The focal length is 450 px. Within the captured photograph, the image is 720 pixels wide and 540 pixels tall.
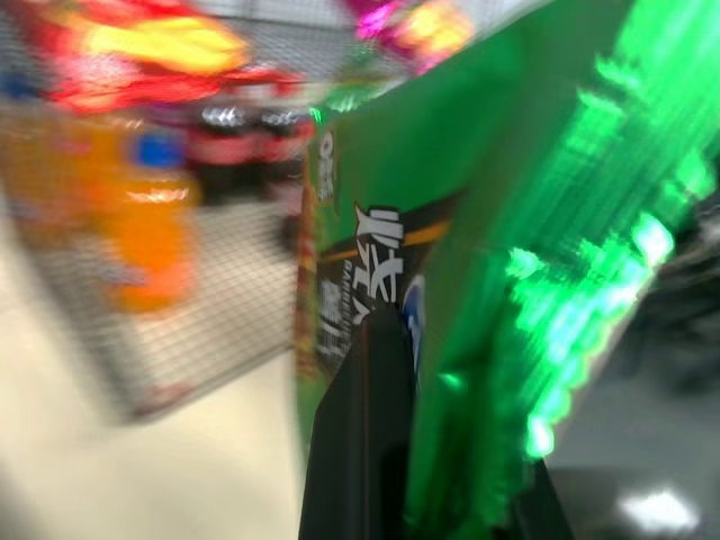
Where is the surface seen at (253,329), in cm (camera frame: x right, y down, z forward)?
(-9.5, 4.9, 39.4)

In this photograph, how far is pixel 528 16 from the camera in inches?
2.80

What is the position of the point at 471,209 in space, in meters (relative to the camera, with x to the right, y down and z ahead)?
(0.019, -0.011, 0.074)

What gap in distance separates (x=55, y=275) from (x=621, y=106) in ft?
1.457

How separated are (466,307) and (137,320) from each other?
369mm

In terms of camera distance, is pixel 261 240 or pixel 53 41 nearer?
pixel 53 41

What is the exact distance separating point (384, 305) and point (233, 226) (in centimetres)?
42.8

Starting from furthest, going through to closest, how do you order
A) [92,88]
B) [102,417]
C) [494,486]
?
[102,417], [92,88], [494,486]

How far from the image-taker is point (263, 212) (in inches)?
20.69

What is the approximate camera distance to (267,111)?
1.567ft

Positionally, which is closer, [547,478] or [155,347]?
[547,478]

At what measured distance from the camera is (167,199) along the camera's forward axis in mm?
318

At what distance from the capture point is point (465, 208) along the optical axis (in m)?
0.076

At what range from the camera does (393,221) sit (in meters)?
0.094

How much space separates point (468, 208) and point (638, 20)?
0.034 meters

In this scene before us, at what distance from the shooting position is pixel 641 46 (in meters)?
0.052

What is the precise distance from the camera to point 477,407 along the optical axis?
0.063 meters

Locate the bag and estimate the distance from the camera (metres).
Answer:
(495,226), 0.063 metres
